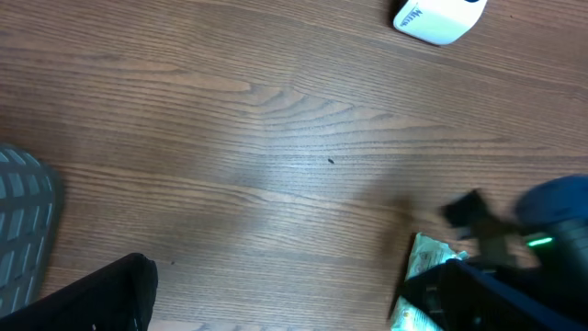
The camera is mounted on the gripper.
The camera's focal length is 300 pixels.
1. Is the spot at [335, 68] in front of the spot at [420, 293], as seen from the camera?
no
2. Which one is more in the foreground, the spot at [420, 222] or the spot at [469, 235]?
The spot at [469, 235].
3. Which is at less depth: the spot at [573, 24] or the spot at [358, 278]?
The nearer one is the spot at [358, 278].
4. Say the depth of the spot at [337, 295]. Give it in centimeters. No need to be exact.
Around 37cm.
